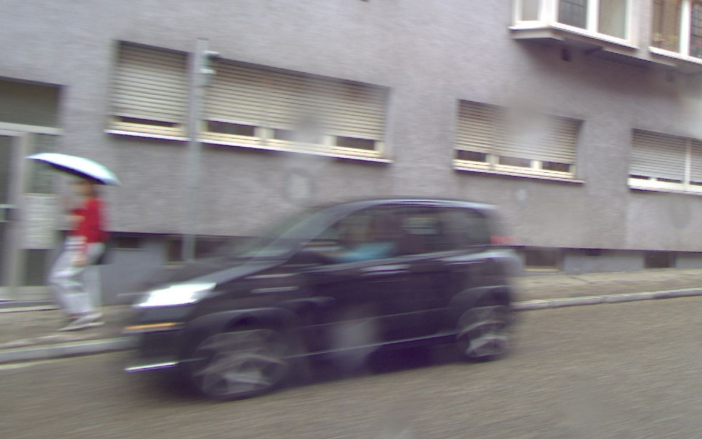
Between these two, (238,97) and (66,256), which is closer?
(66,256)

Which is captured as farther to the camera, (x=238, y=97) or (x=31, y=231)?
(x=238, y=97)

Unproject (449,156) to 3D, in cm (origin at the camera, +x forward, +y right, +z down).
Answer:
(1012, 171, -104)

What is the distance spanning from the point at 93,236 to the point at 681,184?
11656 mm

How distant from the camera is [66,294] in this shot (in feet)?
26.9

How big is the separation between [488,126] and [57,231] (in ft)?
22.9

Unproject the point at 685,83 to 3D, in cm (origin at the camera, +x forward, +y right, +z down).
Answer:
(1212, 728, -284)

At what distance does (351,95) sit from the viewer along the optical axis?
381 inches

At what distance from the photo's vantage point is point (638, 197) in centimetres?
1178

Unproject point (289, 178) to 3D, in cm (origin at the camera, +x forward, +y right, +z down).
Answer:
(911, -90, -60)

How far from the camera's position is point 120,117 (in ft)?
27.8

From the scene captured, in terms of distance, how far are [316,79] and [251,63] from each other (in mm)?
1005

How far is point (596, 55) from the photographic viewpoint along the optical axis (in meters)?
11.3

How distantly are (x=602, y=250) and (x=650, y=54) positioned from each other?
154 inches

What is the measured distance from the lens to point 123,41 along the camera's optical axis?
27.6ft

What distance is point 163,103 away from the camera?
8.66 metres

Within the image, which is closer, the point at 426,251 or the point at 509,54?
the point at 426,251

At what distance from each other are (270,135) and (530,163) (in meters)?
5.01

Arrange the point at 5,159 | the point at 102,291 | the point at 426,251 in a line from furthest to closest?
1. the point at 5,159
2. the point at 102,291
3. the point at 426,251

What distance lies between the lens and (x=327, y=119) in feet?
31.3

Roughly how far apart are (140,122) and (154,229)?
4.65 ft

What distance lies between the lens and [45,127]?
26.5 feet

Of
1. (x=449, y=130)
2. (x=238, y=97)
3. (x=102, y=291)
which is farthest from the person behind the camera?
(x=449, y=130)
